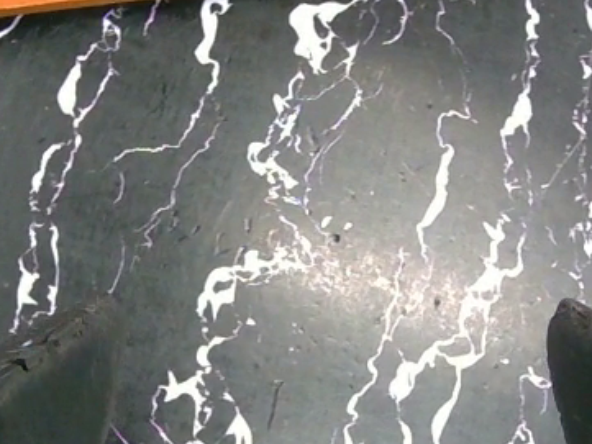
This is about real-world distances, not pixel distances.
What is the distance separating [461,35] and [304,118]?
105mm

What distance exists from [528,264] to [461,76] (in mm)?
112

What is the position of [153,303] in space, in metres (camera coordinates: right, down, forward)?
(-0.070, 0.041, 0.356)

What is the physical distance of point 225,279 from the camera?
362 millimetres

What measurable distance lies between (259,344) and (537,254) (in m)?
0.160

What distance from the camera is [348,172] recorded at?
0.378m

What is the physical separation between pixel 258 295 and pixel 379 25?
163 mm

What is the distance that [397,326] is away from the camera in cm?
36.9

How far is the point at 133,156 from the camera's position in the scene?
1.198 ft

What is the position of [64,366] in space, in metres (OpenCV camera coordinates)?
(-0.038, 0.024, 0.121)

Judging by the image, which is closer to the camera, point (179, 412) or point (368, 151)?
point (179, 412)

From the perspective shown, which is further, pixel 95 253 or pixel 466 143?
pixel 466 143

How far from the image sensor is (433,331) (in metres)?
0.371

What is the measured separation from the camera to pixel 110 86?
1.210 feet

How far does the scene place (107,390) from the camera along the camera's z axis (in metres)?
0.143

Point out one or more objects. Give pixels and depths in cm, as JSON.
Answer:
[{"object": "bench", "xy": [351, 123], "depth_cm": 38.2}]

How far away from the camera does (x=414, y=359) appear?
1.207 feet
